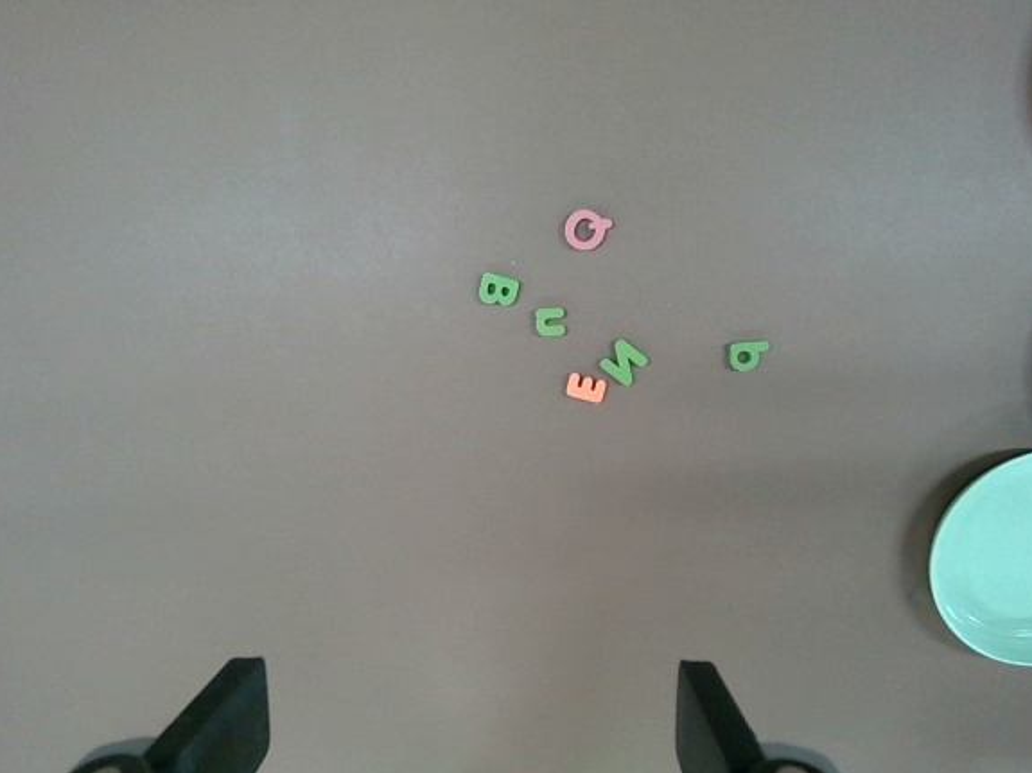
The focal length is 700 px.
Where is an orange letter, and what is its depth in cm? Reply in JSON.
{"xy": [584, 386], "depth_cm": 60.3}
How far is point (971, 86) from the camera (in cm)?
54.5
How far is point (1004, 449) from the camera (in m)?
0.600
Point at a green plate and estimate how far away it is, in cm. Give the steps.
Position in the image: (1005, 565)
Edge pixels: (1006, 463), (1006, 660)
Span in pixels = 660 - 463 = 197 px
True span ~ 17.9 cm
Distance = focal length * true span / span in pixels = 700 * 17.9 / 197 = 63.6 cm
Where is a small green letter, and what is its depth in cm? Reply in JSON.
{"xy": [542, 318], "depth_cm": 59.4}
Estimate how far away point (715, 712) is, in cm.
12.4
